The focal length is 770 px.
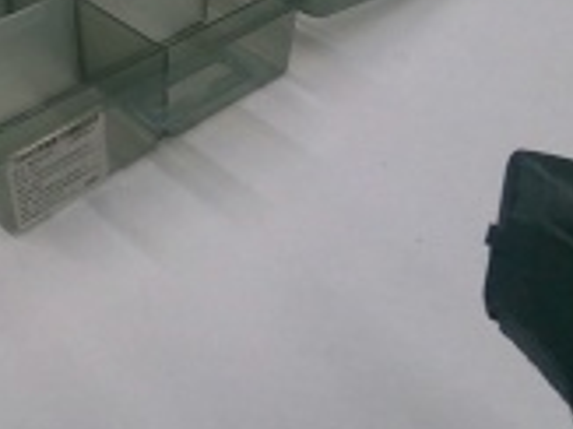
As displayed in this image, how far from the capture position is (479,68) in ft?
0.998

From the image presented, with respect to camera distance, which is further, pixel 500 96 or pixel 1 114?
pixel 500 96

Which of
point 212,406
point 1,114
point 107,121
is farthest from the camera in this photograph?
point 1,114

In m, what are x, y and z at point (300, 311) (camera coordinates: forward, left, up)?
(0.219, -0.003, -0.026)

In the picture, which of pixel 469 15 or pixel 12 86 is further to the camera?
pixel 469 15

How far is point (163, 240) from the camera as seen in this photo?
230 millimetres

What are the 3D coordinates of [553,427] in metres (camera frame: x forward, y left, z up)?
(0.205, -0.061, -0.050)

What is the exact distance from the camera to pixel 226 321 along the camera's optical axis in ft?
0.699

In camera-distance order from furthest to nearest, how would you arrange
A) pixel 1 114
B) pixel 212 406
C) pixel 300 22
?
pixel 300 22 → pixel 1 114 → pixel 212 406

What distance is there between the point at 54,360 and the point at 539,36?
0.752 feet

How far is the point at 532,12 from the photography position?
33.4 cm

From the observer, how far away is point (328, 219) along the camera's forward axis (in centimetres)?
24.4

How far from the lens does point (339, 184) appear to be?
25.5cm

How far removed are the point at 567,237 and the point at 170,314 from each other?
0.455 ft

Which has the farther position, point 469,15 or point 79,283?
point 469,15

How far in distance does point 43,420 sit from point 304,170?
117mm

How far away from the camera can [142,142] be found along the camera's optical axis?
0.810ft

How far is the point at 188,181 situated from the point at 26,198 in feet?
0.180

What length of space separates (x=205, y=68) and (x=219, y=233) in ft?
0.180

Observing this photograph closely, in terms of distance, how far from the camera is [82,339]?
0.665 feet

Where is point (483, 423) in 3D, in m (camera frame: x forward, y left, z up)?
(0.203, -0.045, -0.050)

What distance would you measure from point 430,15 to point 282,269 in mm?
152

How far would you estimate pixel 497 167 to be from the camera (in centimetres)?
26.7
